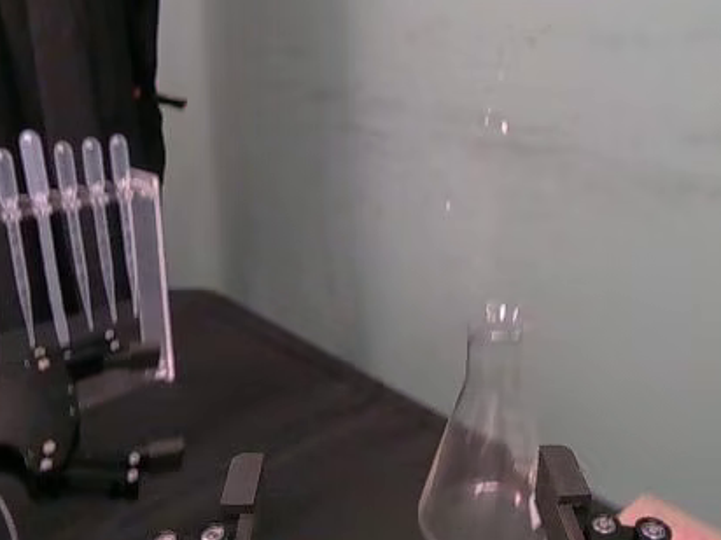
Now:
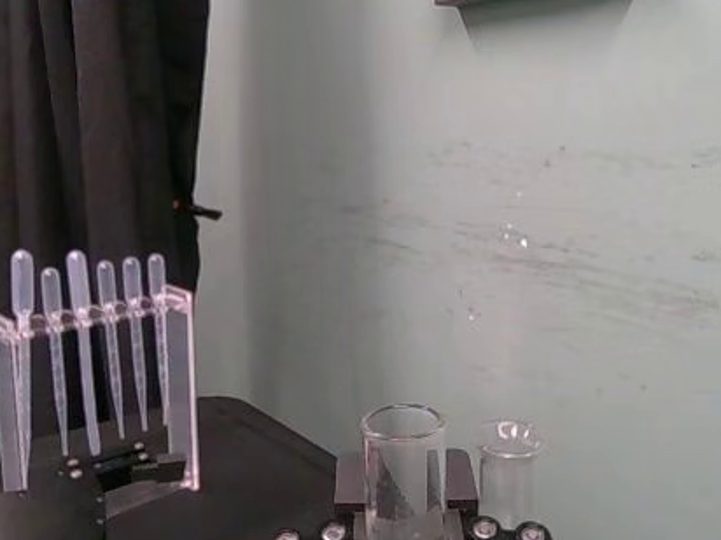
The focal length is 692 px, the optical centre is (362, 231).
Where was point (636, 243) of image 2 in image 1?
[621, 125]
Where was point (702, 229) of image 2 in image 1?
[691, 109]
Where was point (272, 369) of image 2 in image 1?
[243, 262]
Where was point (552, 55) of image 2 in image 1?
out of view
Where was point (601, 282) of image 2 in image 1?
[583, 166]
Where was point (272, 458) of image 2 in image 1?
[248, 347]
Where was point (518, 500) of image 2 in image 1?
[506, 380]
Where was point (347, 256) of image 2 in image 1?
[319, 144]
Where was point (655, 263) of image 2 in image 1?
[640, 145]
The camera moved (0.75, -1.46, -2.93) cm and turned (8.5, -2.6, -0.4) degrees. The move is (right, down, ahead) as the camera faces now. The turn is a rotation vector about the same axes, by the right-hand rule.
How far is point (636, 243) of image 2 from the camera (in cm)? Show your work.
In image 1: (621, 125)
Lens distortion: small
Without the rotation = (621, 125) rotated by (-8.5, 2.6, 0.4) degrees = (655, 229)
Disparity in x = 655 - 636 = 19 px
Pixels from centre = 655 - 362 = 293 px
Depth = (focal length * move right - pixels from centre * move ahead) / disparity = (692 * 0.75 - 293 * (-2.93)) / 19 = (519 - (-858.49)) / 19 = 1377.49 / 19 = 72.5 cm
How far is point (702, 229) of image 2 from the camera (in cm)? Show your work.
In image 1: (691, 109)
Lens distortion: small
Without the rotation = (691, 109) rotated by (-8.5, 2.6, 0.4) degrees = (726, 214)
Disparity in x = 726 - 702 = 24 px
Pixels from centre = 726 - 362 = 364 px
Depth = (focal length * move right - pixels from centre * move ahead) / disparity = (692 * 0.75 - 364 * (-2.93)) / 24 = (519 - (-1066.52)) / 24 = 1585.52 / 24 = 66.1 cm
